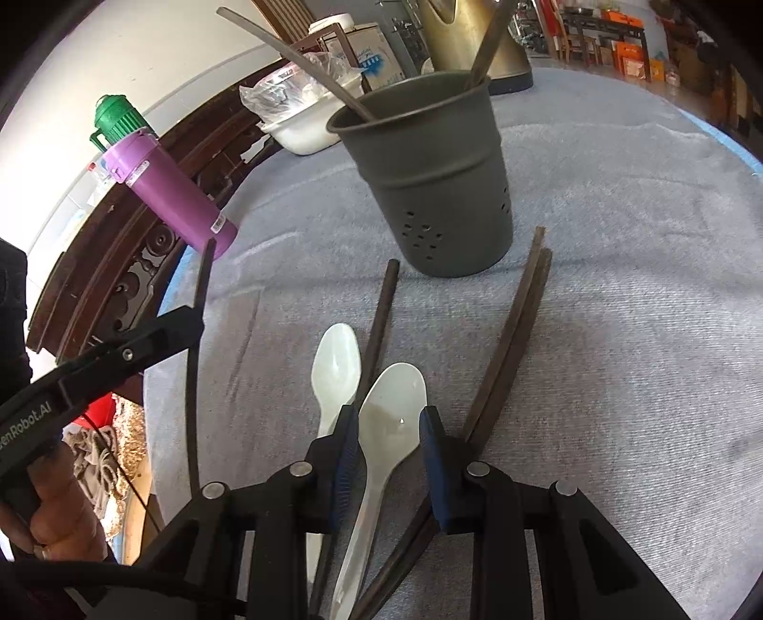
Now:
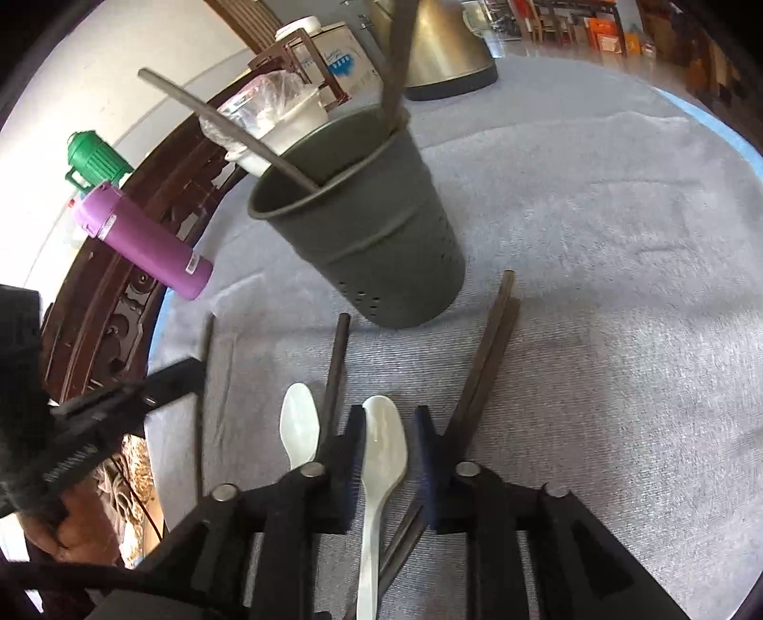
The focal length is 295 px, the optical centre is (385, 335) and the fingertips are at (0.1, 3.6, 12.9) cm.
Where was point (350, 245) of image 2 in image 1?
[425, 172]
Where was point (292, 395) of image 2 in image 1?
[331, 334]
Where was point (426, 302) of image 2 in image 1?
[484, 250]
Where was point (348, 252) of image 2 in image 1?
[422, 180]
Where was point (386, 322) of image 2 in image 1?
[439, 270]
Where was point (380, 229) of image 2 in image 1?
[455, 163]
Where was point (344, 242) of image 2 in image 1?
[420, 168]
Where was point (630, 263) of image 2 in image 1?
[659, 241]
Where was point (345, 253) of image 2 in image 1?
[418, 181]
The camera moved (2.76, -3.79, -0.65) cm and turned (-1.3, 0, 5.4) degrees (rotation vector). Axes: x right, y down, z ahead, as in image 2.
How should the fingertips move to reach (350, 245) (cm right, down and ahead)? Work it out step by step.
In image 1: (425, 172)
Lens distortion: too large to triangulate
Depth by eye ≈ 11.9 cm
Right of the camera ≈ -1.5 cm
Down from the camera ≈ -3.8 cm
Offset = (right, down, depth) − fingertips = (-1.5, -3.8, 11.9) − (0.1, 3.6, 12.9) = (-1.6, -7.4, -1.0) cm
Would the fingertips close on that exact spot? no
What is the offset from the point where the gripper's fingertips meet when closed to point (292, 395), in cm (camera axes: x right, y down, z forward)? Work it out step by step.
In image 1: (331, 334)
Lens distortion: small
Without the rotation = (331, 334) rotated by (1.3, 0, -5.4) degrees = (331, 332)
Disparity in y = 332 − 395 = -63 px
Pixels from centre = 332 − 335 = -3 px
Depth = (focal length × move down − pixels from centre × move ahead) ÷ disparity = (295 × (-3.79) − (-3) × (-0.65)) ÷ (-63) = (-1118.05 − 1.95) ÷ (-63) = -1120 ÷ (-63) = 17.8 cm
Right of the camera ≈ -6.0 cm
Down from the camera ≈ 3.8 cm
Offset = (right, down, depth) − fingertips = (-6.0, 3.8, 17.8) − (0.1, 3.6, 12.9) = (-6.1, 0.2, 4.9) cm
Would the fingertips close on that exact spot? no
